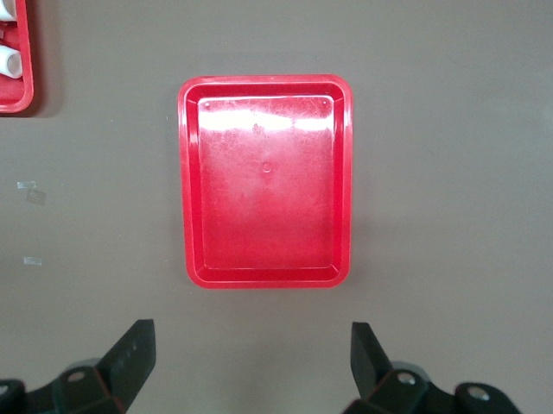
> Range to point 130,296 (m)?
Estimated at 0.582 meters.
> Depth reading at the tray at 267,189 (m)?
The depth is 0.551 meters.
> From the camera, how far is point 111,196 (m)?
The camera is 0.556 meters from point 111,196.
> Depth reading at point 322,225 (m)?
I'd estimate 0.560 meters.
